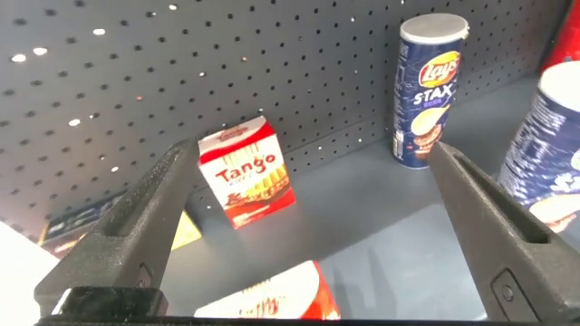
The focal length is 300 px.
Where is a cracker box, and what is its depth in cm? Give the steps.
Location: (242, 167)
Edges: (210, 187), (282, 156)
Span in the image = sqrt((282 - 210)**2 + (187 - 156)**2) = 78 px
Actual span ~ 10.1 cm
Distance from the camera = focal length * actual span / span in the image = 300 * 10.1 / 78 = 38.8 cm
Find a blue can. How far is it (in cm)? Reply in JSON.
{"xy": [433, 33], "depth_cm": 33.7}
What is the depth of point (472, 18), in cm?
45.8
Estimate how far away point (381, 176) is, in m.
0.470
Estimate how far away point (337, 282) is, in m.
0.357
